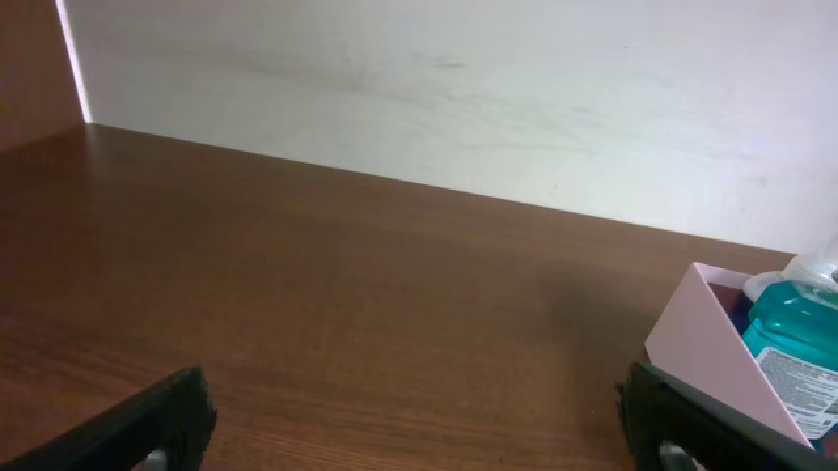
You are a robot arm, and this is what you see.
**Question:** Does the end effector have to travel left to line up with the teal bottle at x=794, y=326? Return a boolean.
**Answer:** False

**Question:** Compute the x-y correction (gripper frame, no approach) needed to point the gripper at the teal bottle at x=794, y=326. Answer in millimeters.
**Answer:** right by 217, then down by 81

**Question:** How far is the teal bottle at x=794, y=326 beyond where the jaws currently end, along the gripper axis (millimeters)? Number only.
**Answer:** 125

